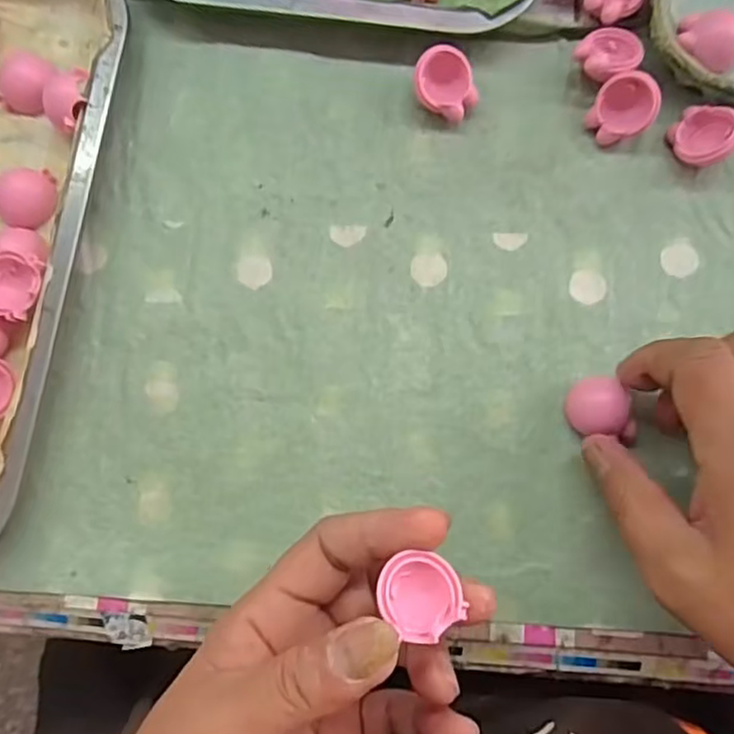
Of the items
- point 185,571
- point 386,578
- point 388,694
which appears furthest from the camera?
point 185,571

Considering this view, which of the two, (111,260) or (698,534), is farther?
(111,260)

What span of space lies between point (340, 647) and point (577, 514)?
0.453ft

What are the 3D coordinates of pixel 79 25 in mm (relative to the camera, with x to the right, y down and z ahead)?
(-145, -172, 323)

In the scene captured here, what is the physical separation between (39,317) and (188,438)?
0.085m

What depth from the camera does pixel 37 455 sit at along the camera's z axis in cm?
29.6

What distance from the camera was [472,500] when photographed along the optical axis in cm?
29.3

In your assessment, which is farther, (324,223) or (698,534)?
(324,223)

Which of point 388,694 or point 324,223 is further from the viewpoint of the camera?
point 324,223

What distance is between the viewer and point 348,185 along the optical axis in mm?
316

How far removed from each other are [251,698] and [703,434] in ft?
0.584

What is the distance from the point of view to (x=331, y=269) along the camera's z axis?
30.9 cm

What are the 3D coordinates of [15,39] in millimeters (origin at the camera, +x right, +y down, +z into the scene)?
(-177, -165, 322)

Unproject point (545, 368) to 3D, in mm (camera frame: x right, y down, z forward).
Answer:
(84, 1, 301)

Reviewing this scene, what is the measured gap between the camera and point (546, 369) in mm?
301

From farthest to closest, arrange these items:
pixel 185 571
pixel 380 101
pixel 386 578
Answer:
pixel 380 101 → pixel 185 571 → pixel 386 578

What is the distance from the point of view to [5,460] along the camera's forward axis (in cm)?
27.7

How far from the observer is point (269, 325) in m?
0.306

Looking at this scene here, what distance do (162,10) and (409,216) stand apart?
0.171 meters

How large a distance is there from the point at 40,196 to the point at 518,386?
246mm

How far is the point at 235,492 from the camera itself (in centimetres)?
29.3

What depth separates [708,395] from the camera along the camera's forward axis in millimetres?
228

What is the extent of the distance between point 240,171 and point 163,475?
152mm
